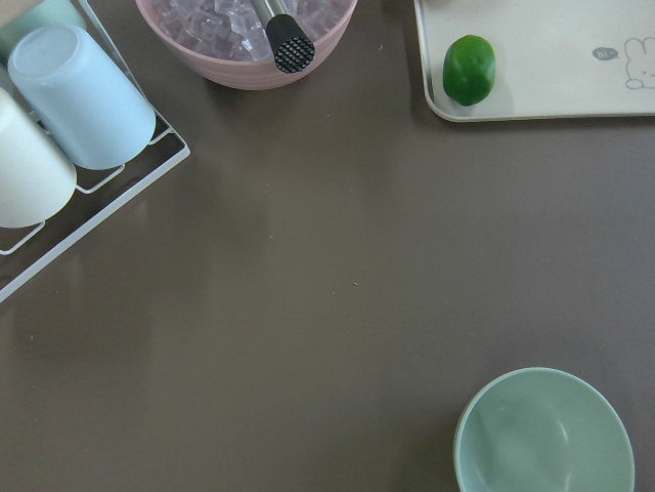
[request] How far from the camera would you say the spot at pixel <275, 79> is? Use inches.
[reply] 16.6 in
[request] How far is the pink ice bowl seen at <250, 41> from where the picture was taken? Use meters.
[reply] 0.428 m
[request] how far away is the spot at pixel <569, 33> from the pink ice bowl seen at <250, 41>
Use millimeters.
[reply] 345 mm
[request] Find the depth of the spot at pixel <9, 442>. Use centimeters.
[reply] 39.1 cm
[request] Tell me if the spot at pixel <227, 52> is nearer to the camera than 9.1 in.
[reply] No
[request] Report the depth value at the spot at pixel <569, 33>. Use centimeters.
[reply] 51.3 cm
